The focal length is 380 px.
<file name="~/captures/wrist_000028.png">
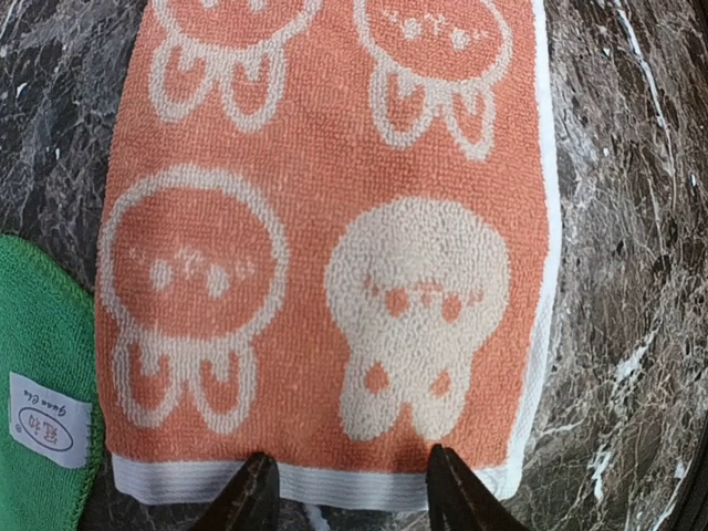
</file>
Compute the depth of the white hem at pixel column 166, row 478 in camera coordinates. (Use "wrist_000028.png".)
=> 89 mm
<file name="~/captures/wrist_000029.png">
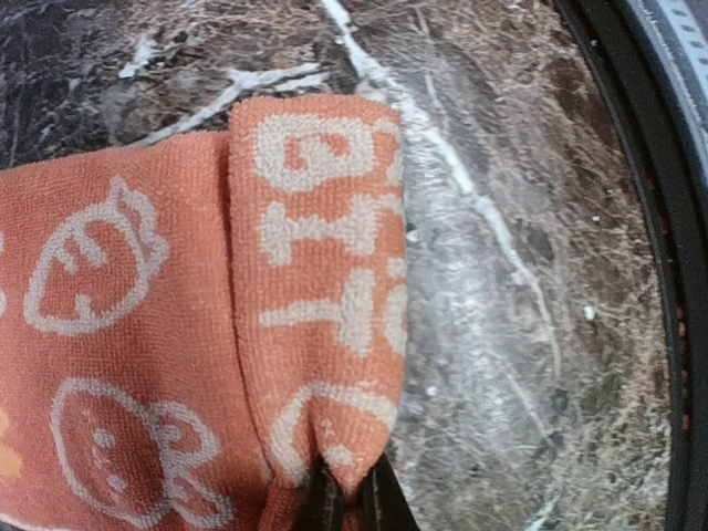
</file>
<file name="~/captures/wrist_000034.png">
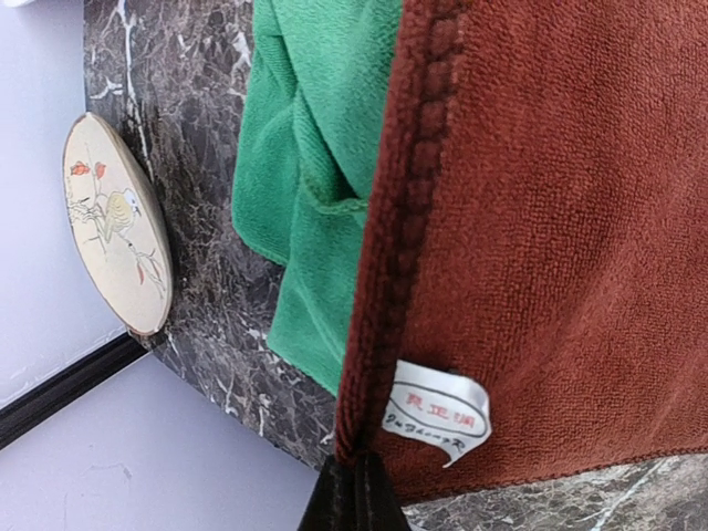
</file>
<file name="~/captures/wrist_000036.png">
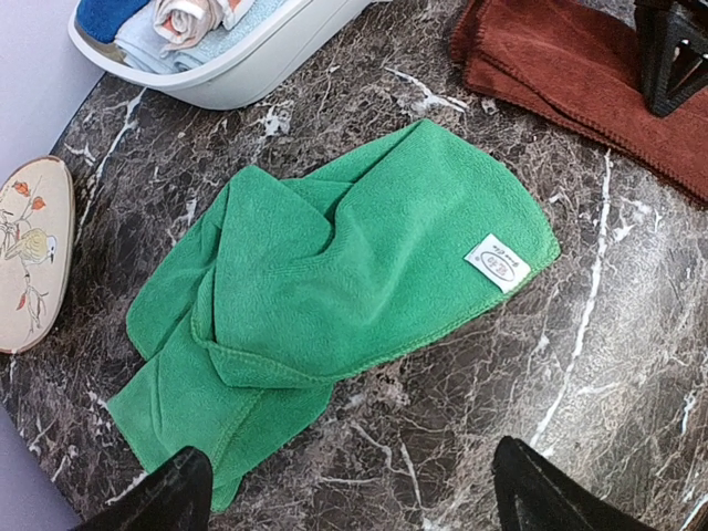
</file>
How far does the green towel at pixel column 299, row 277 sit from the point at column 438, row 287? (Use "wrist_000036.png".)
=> 84 mm
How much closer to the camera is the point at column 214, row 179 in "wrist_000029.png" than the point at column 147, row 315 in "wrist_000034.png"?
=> 213 mm
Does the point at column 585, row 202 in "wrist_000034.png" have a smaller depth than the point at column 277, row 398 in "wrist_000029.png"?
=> No
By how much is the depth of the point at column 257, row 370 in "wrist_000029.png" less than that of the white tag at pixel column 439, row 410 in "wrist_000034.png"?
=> 30 mm
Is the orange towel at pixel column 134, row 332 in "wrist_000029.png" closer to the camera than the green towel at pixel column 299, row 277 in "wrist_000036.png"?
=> Yes
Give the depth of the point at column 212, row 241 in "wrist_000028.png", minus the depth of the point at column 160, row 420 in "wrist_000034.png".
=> -284 mm
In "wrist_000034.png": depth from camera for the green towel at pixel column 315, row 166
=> 122 mm
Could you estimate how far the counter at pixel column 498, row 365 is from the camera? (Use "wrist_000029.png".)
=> 112 mm
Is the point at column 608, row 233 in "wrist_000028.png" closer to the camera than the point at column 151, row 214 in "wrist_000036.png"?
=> Yes
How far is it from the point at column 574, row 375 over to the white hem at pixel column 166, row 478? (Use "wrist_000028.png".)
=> 134 mm
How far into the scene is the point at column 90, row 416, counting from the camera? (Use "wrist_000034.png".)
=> 360 mm
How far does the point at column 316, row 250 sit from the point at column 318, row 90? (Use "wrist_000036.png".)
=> 141 mm
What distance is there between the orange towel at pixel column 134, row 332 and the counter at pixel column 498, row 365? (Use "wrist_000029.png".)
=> 108 mm
